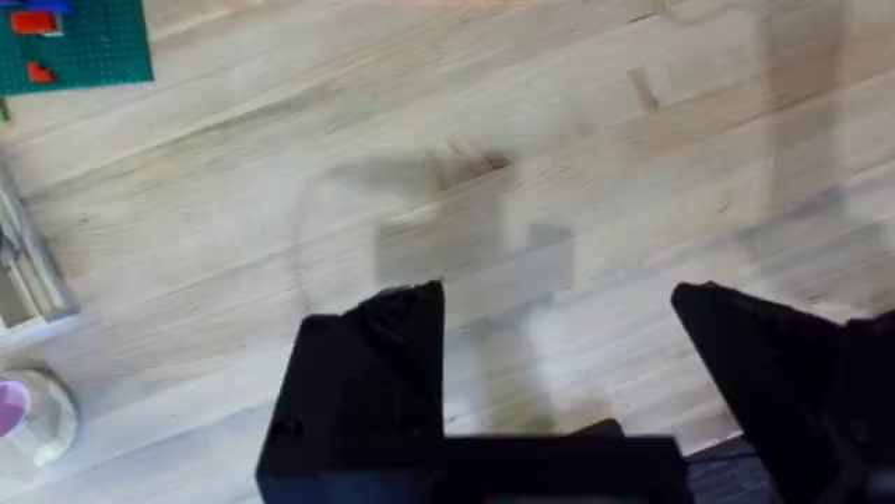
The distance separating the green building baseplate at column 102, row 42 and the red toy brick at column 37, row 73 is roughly 66 mm.
